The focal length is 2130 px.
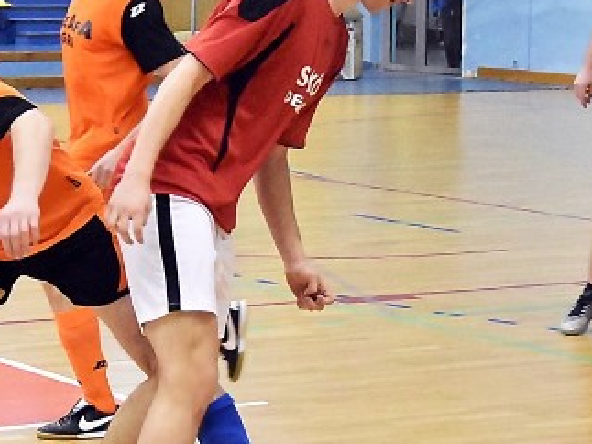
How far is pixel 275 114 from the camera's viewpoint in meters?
4.43

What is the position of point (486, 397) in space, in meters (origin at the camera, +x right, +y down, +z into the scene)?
(0.61, 0.56, 6.86)

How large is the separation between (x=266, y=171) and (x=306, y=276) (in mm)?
246

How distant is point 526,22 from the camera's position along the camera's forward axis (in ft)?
74.6

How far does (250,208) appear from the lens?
12.3m

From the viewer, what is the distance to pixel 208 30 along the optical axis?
14.2 ft

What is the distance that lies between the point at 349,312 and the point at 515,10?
14.8 m

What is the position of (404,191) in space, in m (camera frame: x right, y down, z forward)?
(0.64, -0.18, 12.75)

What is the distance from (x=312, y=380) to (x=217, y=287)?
2715 mm

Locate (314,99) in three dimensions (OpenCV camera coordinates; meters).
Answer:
(0.04, -0.26, 4.49)

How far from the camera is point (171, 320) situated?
4.33 meters

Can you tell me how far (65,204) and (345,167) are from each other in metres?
9.35

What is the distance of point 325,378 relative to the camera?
713cm

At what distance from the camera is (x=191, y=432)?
4327mm

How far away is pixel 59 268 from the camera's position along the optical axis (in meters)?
4.76

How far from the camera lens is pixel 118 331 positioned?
4.87 metres

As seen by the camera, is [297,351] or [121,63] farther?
[297,351]

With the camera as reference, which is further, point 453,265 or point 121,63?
point 453,265

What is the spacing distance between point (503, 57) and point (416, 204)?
11.3m

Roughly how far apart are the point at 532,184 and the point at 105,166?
28.1 feet

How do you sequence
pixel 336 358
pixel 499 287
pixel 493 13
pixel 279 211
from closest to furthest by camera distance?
1. pixel 279 211
2. pixel 336 358
3. pixel 499 287
4. pixel 493 13

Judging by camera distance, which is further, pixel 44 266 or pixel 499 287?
pixel 499 287

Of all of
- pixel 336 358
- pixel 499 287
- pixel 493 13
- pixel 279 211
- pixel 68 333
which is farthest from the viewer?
pixel 493 13
